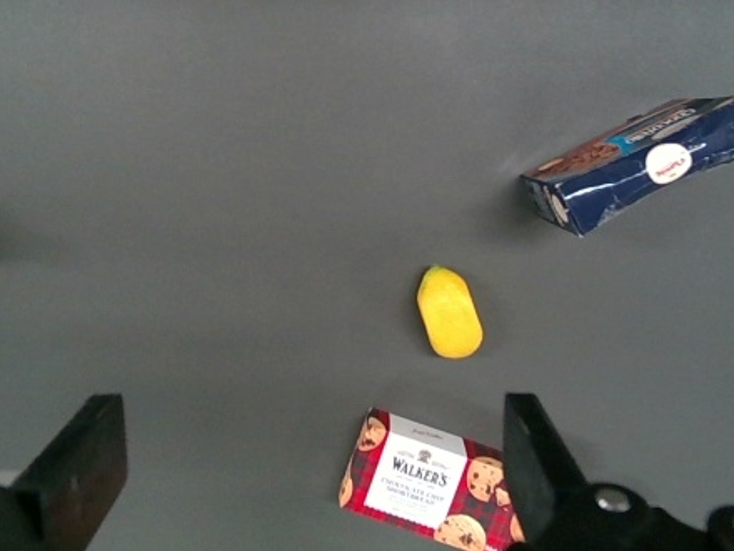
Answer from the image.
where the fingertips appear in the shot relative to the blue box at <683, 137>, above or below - below
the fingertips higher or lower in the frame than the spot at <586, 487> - higher
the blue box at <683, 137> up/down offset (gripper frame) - up: 4.8 cm
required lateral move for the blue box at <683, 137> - right
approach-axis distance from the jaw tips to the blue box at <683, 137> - 30.3 cm
